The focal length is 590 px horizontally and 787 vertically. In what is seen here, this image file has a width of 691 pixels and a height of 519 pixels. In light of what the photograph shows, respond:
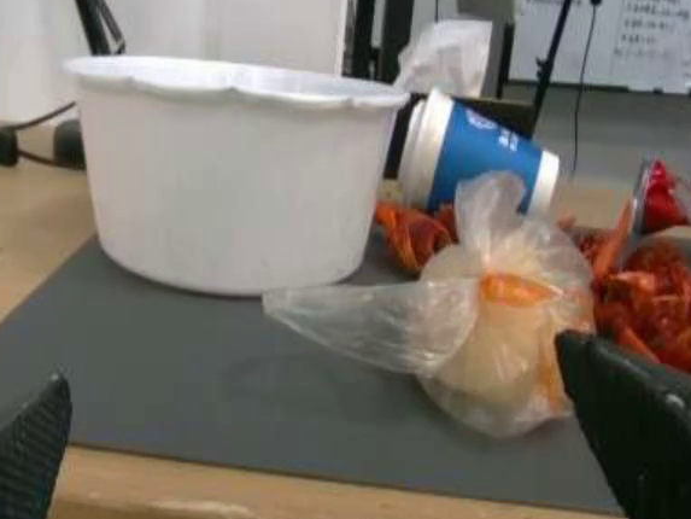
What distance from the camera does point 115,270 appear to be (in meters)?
0.360

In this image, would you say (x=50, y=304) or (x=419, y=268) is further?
(x=419, y=268)

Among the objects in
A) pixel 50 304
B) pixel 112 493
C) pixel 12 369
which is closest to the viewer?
pixel 112 493

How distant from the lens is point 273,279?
1.148 feet

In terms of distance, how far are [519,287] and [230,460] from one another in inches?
5.03

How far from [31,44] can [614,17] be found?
2.366m

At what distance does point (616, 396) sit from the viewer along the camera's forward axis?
4.06 inches

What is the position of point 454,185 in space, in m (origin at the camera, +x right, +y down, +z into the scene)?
(0.092, -0.047, 0.533)

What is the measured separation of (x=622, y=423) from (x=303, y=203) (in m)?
0.252

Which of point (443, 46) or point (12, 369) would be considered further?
point (443, 46)

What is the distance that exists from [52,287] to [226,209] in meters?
0.110

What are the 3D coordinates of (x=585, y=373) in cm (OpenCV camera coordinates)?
(4.3, 1.6, 11.1)

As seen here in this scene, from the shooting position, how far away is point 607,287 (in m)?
0.383

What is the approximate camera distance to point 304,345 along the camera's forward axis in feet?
1.011

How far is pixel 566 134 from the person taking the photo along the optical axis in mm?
2736

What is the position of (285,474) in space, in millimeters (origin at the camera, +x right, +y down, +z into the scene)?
(-23, 61, 218)

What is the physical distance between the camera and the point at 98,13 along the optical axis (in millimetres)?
654

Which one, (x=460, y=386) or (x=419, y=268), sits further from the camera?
(x=419, y=268)

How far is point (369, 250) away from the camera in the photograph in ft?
1.493

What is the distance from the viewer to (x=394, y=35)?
946 millimetres

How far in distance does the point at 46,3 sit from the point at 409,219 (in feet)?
1.950

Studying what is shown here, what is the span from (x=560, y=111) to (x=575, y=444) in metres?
2.637

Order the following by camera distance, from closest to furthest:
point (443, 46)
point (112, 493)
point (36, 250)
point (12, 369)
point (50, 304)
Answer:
point (112, 493)
point (12, 369)
point (50, 304)
point (36, 250)
point (443, 46)
